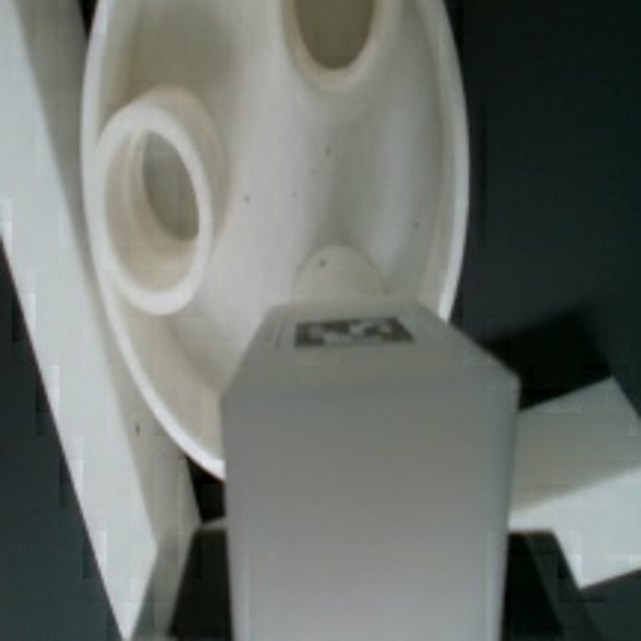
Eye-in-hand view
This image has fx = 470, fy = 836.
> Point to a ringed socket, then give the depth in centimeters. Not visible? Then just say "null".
[158, 215], 15 centimeters
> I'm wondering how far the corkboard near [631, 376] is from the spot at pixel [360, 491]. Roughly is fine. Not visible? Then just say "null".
null
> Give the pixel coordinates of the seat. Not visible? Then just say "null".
[271, 164]
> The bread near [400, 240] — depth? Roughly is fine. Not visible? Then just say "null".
null
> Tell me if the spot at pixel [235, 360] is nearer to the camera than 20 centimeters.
Yes.
